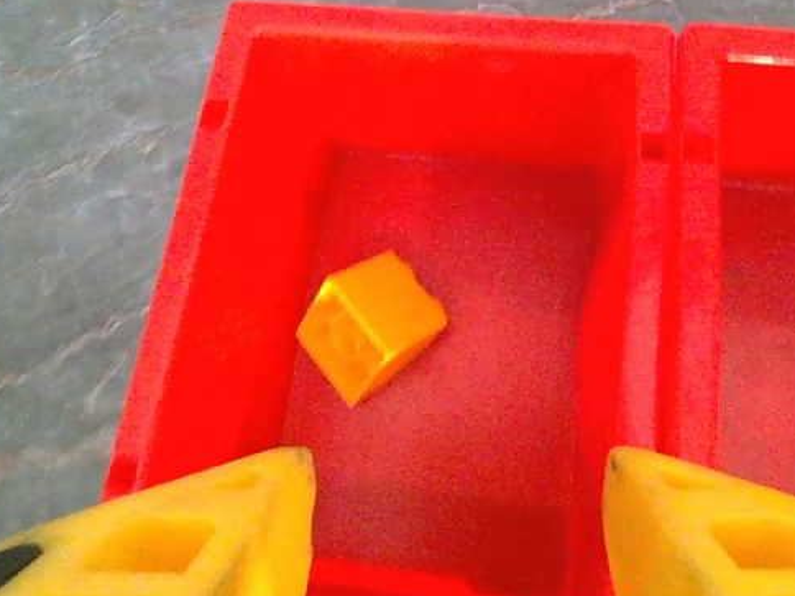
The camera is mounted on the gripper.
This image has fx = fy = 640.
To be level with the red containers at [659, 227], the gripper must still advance 6.6 cm.
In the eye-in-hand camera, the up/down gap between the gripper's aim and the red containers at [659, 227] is 1.0 cm up.
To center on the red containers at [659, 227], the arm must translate right.
